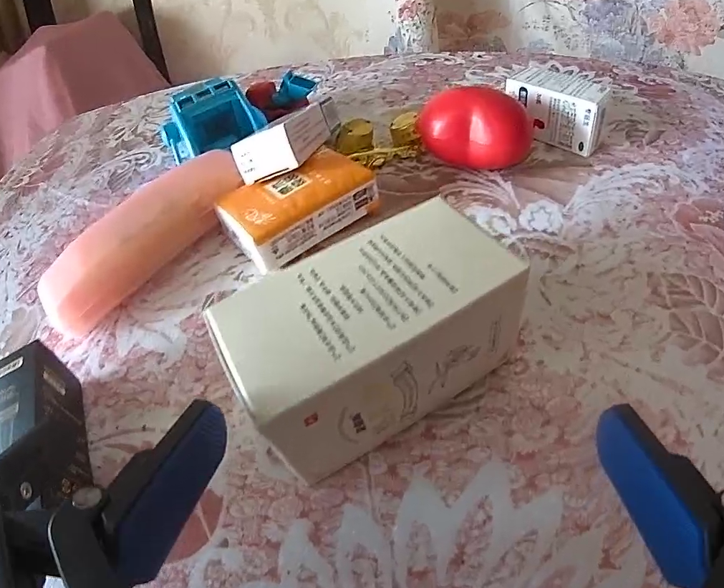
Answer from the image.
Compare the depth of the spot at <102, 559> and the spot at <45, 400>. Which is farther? the spot at <45, 400>
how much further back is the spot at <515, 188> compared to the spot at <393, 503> 10.2 cm
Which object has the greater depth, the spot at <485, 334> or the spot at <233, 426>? the spot at <233, 426>
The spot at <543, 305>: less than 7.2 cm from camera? no
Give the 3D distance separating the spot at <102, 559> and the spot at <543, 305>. 18.0 cm
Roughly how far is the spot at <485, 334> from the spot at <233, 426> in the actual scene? 10.3 cm
